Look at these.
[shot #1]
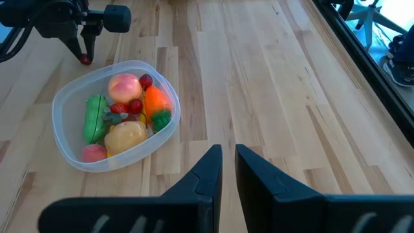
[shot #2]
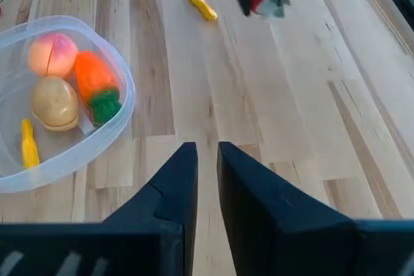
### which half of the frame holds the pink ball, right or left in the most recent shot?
left

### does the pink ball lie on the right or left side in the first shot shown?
left

